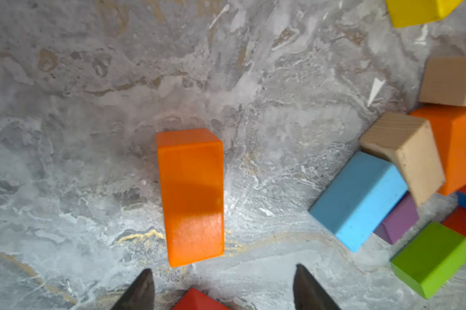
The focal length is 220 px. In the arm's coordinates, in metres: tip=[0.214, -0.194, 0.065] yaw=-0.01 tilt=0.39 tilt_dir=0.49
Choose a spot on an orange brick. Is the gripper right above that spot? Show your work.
Orange brick: at (457, 123)
Going straight down, the gripper lands at: (211, 245)
Gap right in the image ≈ 0.167 m
Gap up in the image ≈ 0.050 m
Image right, in the arm's axes = (cos(yaw), sin(yaw)) = (cos(-0.01), sin(-0.01)) = (1.000, -0.010)
Image up, in the arm's axes = (-sin(yaw), cos(yaw)) = (0.010, 1.000)
Move = gap right × image right + gap up × image up = 0.167 × (1.000, -0.010) + 0.050 × (0.010, 1.000) = (0.168, 0.048) m
New position = tip + move = (0.214, -0.194) + (0.168, 0.048) = (0.382, -0.146) m
Distance to move = √(0.168² + 0.048²) = 0.175 m
Lined up (within 0.02 m)? 0.175 ≥ 0.02, so no
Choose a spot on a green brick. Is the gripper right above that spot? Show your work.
Green brick: at (437, 253)
Going straight down, the gripper lands at: (211, 245)
Gap right in the image ≈ 0.216 m
Gap up in the image ≈ -0.068 m
Image right, in the arm's axes = (cos(yaw), sin(yaw)) = (cos(-0.01), sin(-0.01)) = (1.000, -0.010)
Image up, in the arm's axes = (-sin(yaw), cos(yaw)) = (0.010, 1.000)
Move = gap right × image right + gap up × image up = 0.216 × (1.000, -0.010) + (-0.068) × (0.010, 1.000) = (0.215, -0.070) m
New position = tip + move = (0.214, -0.194) + (0.215, -0.070) = (0.429, -0.264) m
Distance to move = √(0.215² + (-0.070)²) = 0.226 m
Lined up (within 0.02 m)? 0.226 ≥ 0.02, so no
